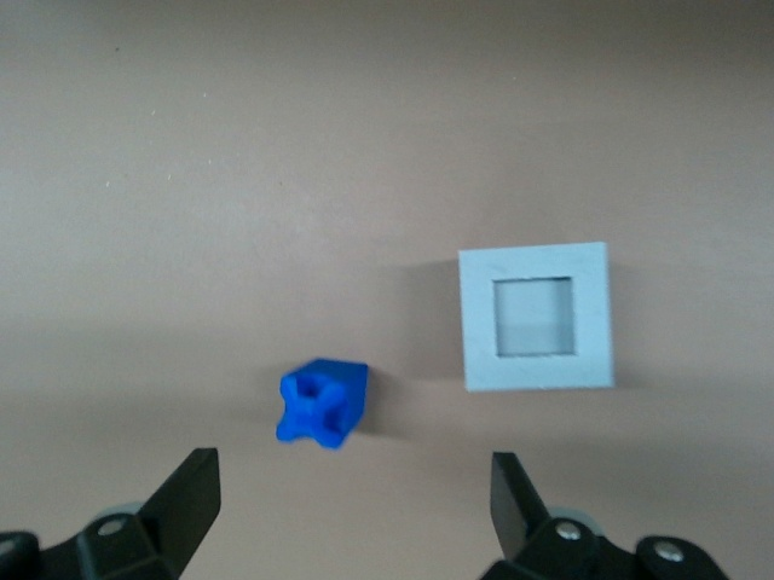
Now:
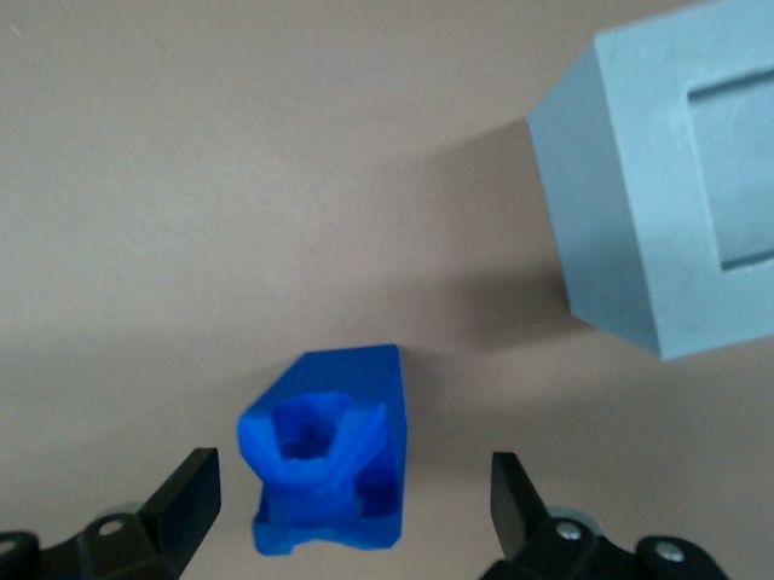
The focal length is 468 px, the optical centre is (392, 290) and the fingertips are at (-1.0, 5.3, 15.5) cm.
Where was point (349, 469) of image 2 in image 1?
[324, 407]
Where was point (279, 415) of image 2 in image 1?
[300, 380]
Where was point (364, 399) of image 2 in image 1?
[339, 381]
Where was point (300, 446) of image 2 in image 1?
[306, 393]
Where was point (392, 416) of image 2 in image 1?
[351, 393]
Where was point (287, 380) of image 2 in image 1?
[307, 367]
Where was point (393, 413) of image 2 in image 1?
[353, 392]
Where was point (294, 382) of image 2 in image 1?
[310, 369]
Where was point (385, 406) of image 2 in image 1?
[348, 387]
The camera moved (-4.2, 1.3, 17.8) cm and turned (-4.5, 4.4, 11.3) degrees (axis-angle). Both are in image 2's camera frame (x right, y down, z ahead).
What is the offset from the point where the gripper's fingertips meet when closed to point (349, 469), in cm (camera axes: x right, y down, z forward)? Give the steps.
Same point in image 1: (324, 407)
Lens distortion: small
Without the rotation = (324, 407) rotated by (4.5, -4.4, -11.3) degrees = (309, 384)
Disparity in y = 384 - 469 = -85 px
Pixels from centre = 384 - 290 = 94 px
Depth = (focal length * move down - pixels from centre * move ahead) / disparity = (468 * 1.3 - 94 * 17.8) / (-85) = (608.4 - 1673.2) / (-85) = -1064.8 / (-85) = 12.5 cm
Right of the camera = (x - centre x) * depth / focal length = (349 - 392) * 12.5 / 468 = -1.1 cm
Down from the camera = (y - centre y) * depth / focal length = (469 - 290) * 12.5 / 468 = 4.8 cm
From the fingertips = (right, down, depth) - fingertips = (-1.1, 4.8, 12.5) - (-1.0, 5.3, 15.5) = (-0.1, -0.5, -3.0) cm
If I closed now, would that point be between the fingertips? maybe
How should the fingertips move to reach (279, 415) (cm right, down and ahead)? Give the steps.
Same point in image 1: (300, 380)
Lens distortion: small
Without the rotation = (300, 380) rotated by (4.5, -4.4, -11.3) degrees = (280, 364)
Disparity in y = 364 - 415 = -51 px
Pixels from centre = 364 - 290 = 74 px
Depth = (focal length * move down - pixels from centre * move ahead) / disparity = (468 * 1.3 - 74 * 17.8) / (-51) = (608.4 - 1317.2) / (-51) = -708.8 / (-51) = 13.9 cm
Right of the camera = (x - centre x) * depth / focal length = (279 - 392) * 13.9 / 468 = -3.4 cm
Down from the camera = (y - centre y) * depth / focal length = (415 - 290) * 13.9 / 468 = 3.7 cm
From the fingertips = (right, down, depth) - fingertips = (-3.4, 3.7, 13.9) - (-1.0, 5.3, 15.5) = (-2.4, -1.6, -1.6) cm
If I closed now, would that point be between the fingertips? no
